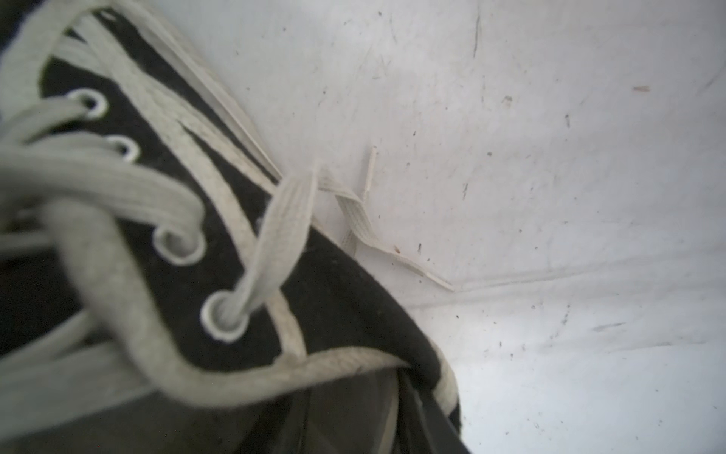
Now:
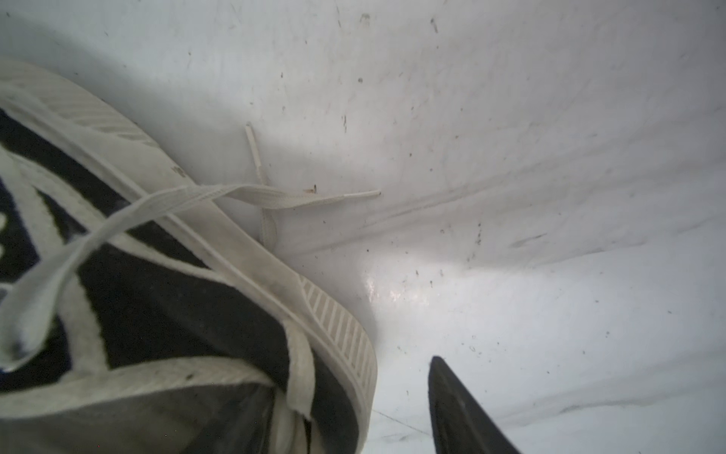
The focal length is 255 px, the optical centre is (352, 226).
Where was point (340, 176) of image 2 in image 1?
[448, 240]
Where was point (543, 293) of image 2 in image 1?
[611, 378]
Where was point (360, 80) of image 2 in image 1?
[489, 153]
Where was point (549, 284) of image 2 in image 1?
[619, 370]
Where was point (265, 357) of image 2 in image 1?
moved
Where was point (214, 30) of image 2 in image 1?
[357, 75]
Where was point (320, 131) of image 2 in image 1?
[439, 193]
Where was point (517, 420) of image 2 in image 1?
out of view
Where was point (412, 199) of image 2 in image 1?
[512, 273]
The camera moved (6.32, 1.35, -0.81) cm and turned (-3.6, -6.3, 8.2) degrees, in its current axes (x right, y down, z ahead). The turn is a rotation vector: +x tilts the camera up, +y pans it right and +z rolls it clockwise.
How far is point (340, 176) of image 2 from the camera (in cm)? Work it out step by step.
Same point in image 1: (448, 240)
Lens distortion: small
Without the rotation = (448, 240) rotated by (3.6, 6.3, -8.2) degrees = (481, 208)
Parallax in x = 481 − 340 = 141 px
Pixels from centre = 481 − 352 = 129 px
Depth = (focal length × move right − pixels from centre × move ahead) / parallax = (255 × 6.32 − 129 × (-0.81)) / 141 = (1611.6 − (-104.49)) / 141 = 1716.09 / 141 = 12.2 cm
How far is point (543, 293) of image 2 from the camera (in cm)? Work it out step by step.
Same point in image 1: (611, 378)
Lens distortion: small, but non-square pixels can throw off triangulation
Estimated depth ≈ 13.1 cm
